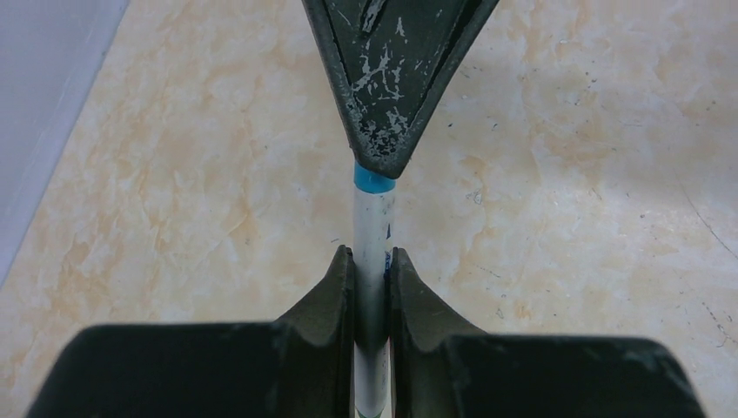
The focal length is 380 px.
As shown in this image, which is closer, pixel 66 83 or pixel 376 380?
pixel 376 380

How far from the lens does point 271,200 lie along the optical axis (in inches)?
13.13

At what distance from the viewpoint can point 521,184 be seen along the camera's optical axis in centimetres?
28.0

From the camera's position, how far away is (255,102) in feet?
1.164

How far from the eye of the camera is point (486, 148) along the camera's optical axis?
29.1 cm

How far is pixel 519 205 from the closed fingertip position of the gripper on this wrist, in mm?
169

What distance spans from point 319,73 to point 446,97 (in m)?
0.119

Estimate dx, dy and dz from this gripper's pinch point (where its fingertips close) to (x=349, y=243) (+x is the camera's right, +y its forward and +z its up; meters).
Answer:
(-0.021, 0.160, -0.009)

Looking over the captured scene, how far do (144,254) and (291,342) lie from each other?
38.7 cm

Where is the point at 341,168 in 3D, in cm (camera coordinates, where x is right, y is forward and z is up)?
(-2.9, 32.0, 3.5)

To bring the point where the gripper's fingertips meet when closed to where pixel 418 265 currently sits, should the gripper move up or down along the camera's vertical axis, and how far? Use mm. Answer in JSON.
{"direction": "down", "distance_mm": 24}

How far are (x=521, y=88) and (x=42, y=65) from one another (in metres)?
0.481

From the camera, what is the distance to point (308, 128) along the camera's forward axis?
1.100 feet

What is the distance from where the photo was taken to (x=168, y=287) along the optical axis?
348 mm

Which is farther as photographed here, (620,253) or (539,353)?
(620,253)

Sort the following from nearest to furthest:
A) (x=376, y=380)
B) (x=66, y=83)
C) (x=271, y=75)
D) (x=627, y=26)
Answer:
(x=376, y=380) → (x=627, y=26) → (x=271, y=75) → (x=66, y=83)

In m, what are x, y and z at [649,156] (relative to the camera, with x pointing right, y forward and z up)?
(0.192, 0.260, 0.037)

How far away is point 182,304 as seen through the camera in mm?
341

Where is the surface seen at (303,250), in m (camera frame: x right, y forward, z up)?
(-0.061, 0.318, -0.035)

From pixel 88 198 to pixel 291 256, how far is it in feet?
0.816

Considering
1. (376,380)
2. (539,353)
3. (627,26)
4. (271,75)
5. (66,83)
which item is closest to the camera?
(539,353)

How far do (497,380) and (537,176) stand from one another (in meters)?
0.273

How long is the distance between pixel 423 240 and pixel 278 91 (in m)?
0.194

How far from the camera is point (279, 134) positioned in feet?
1.123

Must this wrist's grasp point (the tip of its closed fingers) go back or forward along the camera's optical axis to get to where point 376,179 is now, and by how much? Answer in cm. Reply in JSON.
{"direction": "back", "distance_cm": 4.6}

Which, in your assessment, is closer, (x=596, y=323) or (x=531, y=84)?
(x=596, y=323)

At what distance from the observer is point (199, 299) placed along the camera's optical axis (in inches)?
13.28
